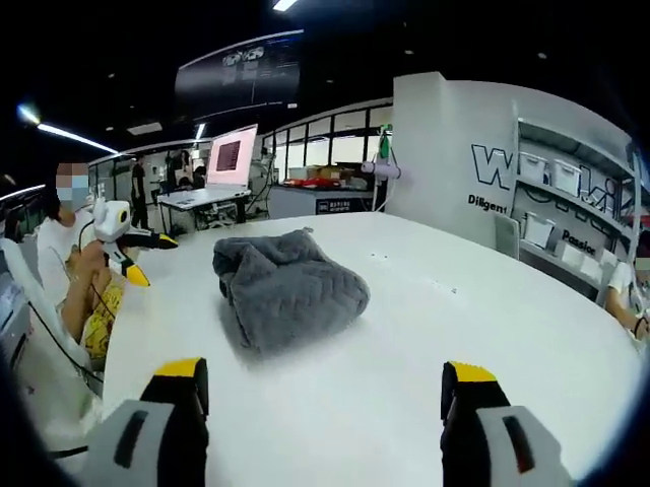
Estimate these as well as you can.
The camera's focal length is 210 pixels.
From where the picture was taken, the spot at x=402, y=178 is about 2535 mm away.
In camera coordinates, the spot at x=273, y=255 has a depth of 315 mm.
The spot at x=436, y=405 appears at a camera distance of 166 mm.
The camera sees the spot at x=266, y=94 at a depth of 538 mm.
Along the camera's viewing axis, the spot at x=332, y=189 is 2334 mm out.
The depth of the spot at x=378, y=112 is 2989 mm.
